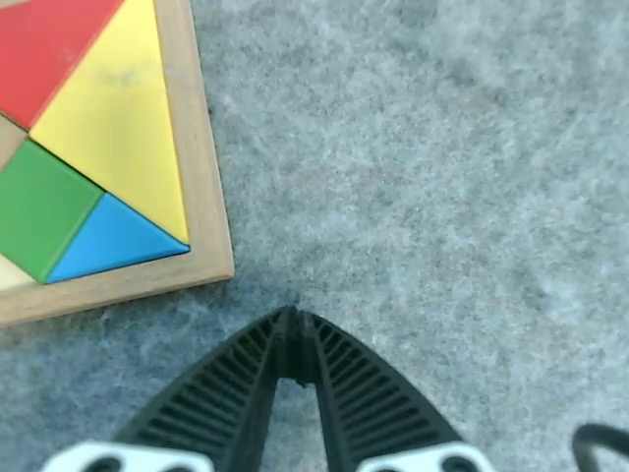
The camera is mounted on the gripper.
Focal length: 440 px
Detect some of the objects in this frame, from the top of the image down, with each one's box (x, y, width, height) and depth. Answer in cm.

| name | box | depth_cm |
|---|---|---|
| yellow triangle block | [30, 0, 159, 243] | 14.2 |
| red triangle block | [0, 0, 123, 129] | 14.9 |
| wooden tangram tray | [0, 0, 234, 325] | 13.8 |
| green square block | [0, 141, 103, 142] | 14.0 |
| blue triangle block | [46, 194, 144, 89] | 13.6 |
| yellow triangle block | [0, 255, 36, 37] | 14.2 |

